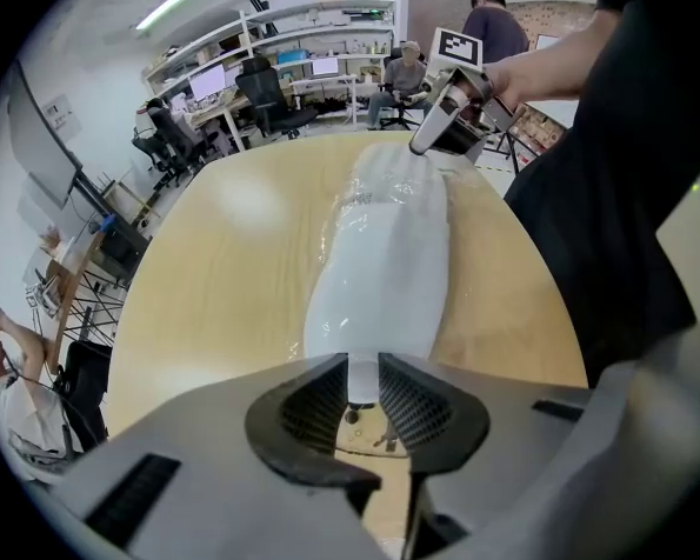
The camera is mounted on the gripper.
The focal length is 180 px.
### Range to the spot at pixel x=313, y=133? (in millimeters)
About 2033 mm

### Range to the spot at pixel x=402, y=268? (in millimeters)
About 129 mm

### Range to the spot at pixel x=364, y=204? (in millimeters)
About 170 mm

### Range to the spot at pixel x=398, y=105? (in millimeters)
About 1615 mm

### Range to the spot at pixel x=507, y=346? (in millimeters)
About 122 mm

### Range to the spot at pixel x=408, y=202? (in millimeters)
About 168 mm

